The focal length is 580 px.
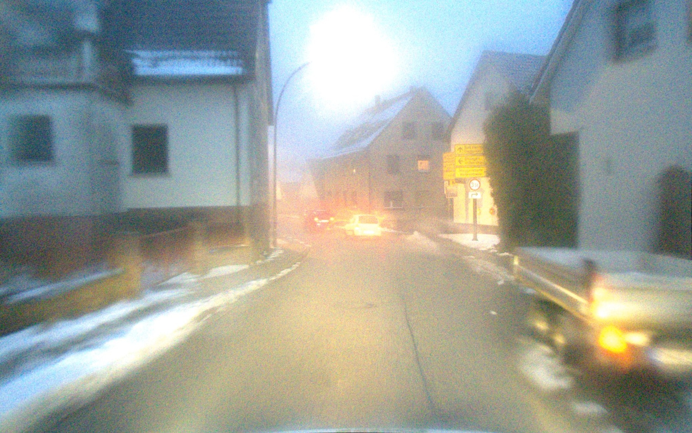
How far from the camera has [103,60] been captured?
13.4 meters

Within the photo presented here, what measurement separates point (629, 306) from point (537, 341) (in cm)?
222

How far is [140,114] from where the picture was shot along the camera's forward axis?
1512 centimetres

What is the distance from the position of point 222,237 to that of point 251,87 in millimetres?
3928

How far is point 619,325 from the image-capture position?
4.98 meters

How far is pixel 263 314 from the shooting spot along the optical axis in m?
8.56

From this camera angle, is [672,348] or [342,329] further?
[342,329]

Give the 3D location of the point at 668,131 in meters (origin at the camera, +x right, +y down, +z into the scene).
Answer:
(6.38, -1.55, 11.73)

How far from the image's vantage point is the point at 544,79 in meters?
15.0

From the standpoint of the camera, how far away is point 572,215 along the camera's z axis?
15.4 m

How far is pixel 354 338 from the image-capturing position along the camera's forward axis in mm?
7218

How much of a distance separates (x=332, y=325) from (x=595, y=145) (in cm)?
875

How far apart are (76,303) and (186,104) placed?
855 cm

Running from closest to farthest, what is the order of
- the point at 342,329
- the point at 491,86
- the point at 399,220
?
1. the point at 342,329
2. the point at 491,86
3. the point at 399,220

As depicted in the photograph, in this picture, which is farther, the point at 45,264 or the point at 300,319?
the point at 300,319

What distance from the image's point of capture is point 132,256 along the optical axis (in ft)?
30.2

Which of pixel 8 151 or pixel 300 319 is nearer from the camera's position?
pixel 300 319

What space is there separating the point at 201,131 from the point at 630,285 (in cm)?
1238

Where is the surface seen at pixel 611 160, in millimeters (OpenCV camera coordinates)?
(5874, -1145, 13177)

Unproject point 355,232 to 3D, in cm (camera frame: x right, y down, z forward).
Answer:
(24, 102, 3252)

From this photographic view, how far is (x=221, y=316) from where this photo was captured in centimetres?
834

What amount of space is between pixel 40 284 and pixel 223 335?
2.32 meters

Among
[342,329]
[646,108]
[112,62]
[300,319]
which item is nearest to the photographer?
[342,329]
